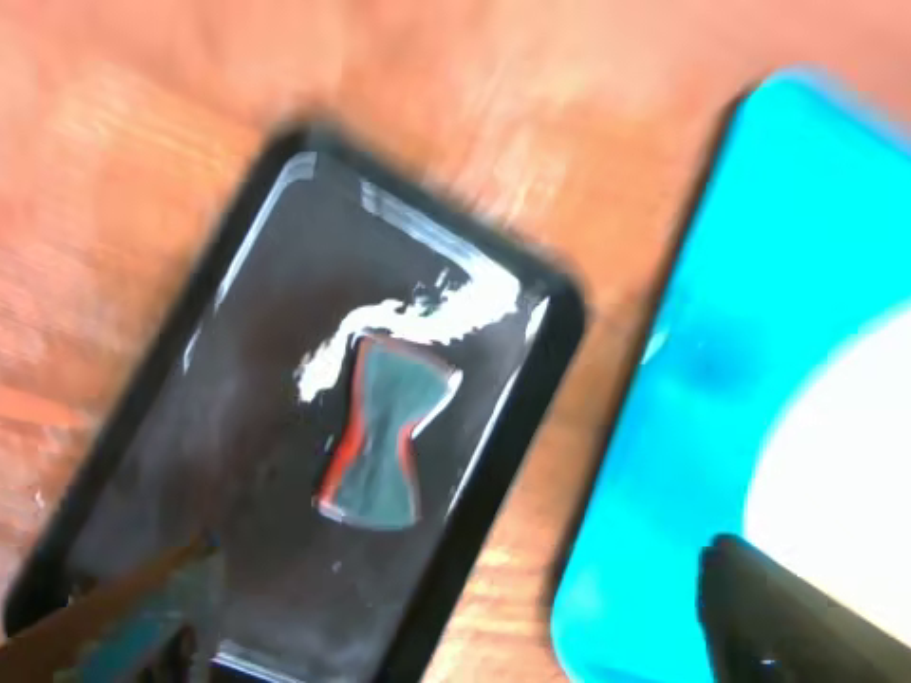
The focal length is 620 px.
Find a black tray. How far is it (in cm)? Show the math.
Position in the image: (338, 245)
Edge pixels: (141, 365), (473, 557)
Apparent span = √((473 − 141)² + (557 − 365)²) = 384 px
True span ≈ 19.9 cm
Depth = focal length × true span / apparent span = 620 × 19.9 / 384 = 32.1 cm
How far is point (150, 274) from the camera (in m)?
0.30
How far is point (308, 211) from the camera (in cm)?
32.5
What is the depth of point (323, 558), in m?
0.33
